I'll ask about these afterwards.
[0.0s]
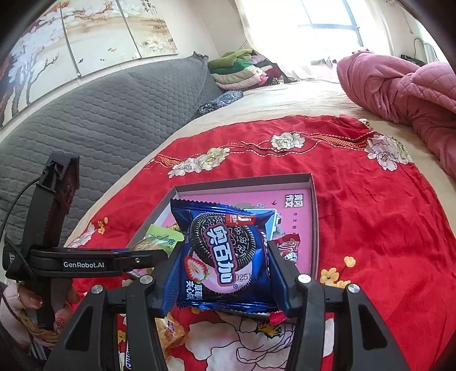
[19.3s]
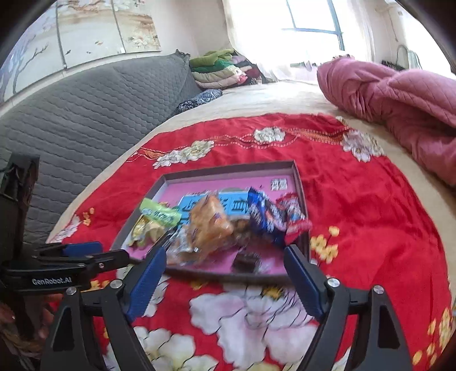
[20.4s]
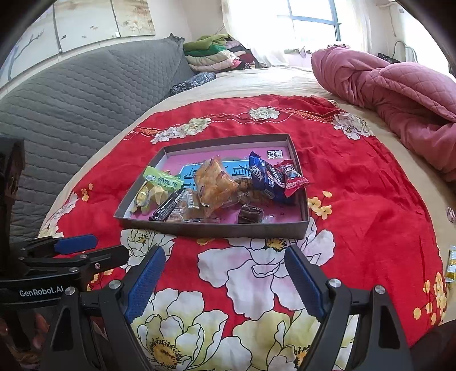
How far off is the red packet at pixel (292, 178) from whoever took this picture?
Roughly 212 mm.
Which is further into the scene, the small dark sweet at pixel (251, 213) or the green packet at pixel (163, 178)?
The green packet.
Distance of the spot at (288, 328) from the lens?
Depth: 123 mm.
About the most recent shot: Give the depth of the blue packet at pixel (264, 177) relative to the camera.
About 219 mm.
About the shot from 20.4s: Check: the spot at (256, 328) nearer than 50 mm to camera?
No
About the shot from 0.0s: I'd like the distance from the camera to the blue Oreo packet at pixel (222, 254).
95 mm, roughly.
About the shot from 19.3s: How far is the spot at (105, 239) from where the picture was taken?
That's 304 mm.
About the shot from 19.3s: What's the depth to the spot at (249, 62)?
Depth: 1881 mm.
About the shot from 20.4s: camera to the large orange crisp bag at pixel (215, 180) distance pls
Estimated at 219 mm.
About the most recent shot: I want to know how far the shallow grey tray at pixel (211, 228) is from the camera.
The shallow grey tray at pixel (211, 228) sits about 215 mm away.
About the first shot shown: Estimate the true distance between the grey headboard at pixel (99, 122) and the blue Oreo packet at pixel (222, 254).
The distance is about 913 mm.
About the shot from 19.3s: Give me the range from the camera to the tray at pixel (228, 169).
358 mm or so.
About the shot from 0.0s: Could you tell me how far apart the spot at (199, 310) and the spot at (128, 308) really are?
It comes to 159 mm.
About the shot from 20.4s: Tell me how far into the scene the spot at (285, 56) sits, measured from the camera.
Roughly 1769 mm from the viewpoint.
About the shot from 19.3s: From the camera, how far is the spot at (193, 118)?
864 mm or so.
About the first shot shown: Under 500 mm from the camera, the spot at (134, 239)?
Yes
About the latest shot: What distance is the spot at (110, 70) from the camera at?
Roughly 625 mm from the viewpoint.
